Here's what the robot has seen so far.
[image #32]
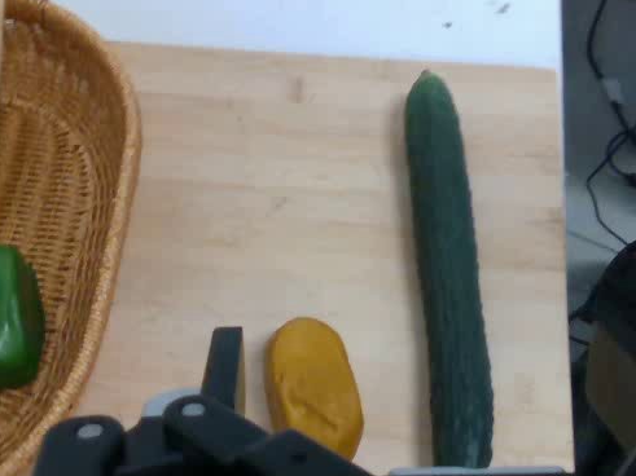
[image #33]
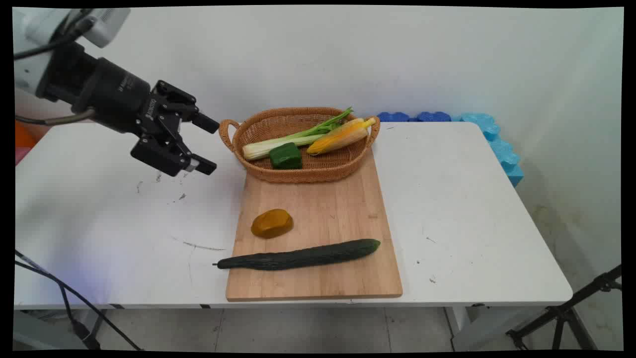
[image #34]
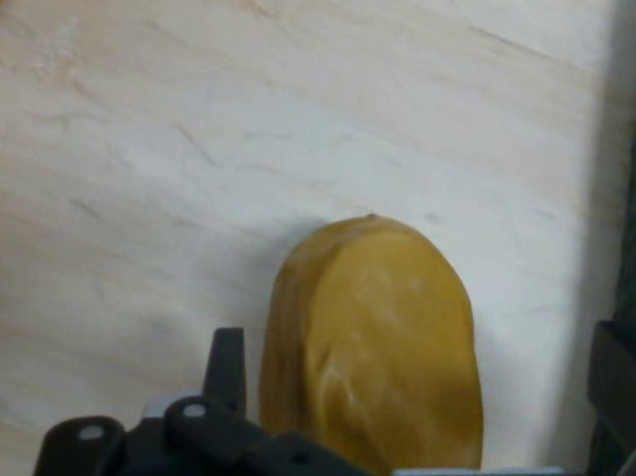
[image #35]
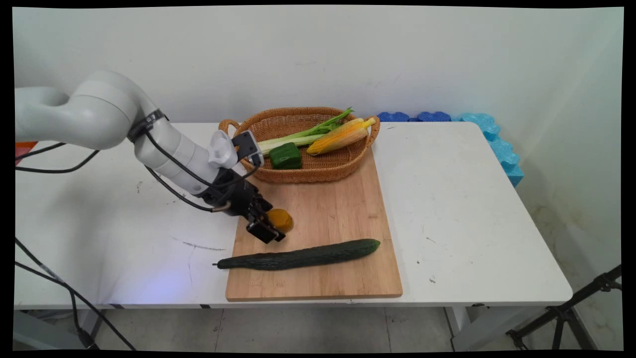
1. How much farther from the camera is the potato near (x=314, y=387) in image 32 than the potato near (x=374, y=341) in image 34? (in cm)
24.4 centimetres
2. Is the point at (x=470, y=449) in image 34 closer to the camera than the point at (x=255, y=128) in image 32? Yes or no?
yes
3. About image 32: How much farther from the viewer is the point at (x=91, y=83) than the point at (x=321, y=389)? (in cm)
12.2 centimetres
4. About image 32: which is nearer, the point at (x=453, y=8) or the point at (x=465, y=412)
the point at (x=465, y=412)
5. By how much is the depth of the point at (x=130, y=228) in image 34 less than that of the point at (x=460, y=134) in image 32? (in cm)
29.7 centimetres
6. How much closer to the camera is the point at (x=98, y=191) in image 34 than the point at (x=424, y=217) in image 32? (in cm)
27.2 centimetres
